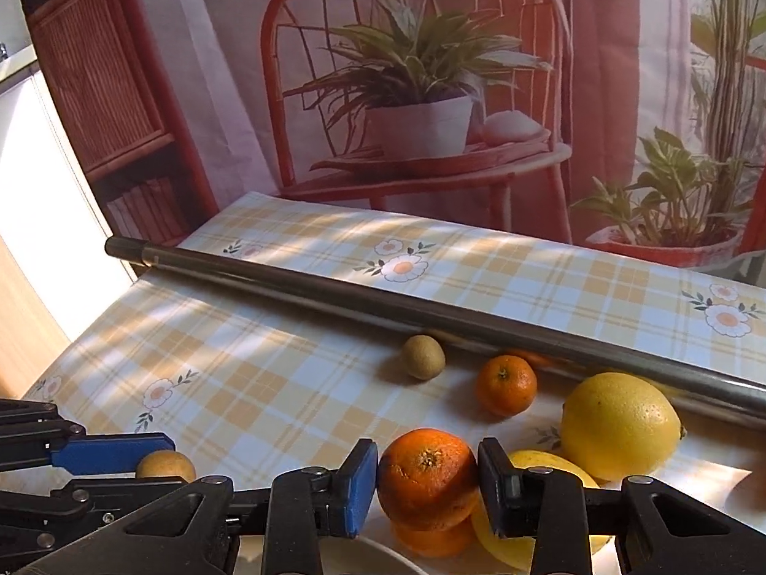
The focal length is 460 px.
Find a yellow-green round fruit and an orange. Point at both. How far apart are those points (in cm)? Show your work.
Yellow-green round fruit: pixel (620, 427), depth ≈ 19.6 cm
Orange: pixel (508, 380), depth ≈ 25.1 cm
Gap in the image plane ≈ 4.8 cm
Depth gap = 25.1 − 19.6 = 5.5 cm
Distance = √(gap in the image plane² + depth gap²) = √(4.8² + 5.5²) = 7.3 cm
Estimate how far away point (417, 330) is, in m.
0.30
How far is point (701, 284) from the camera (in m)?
0.32
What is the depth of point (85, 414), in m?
0.31
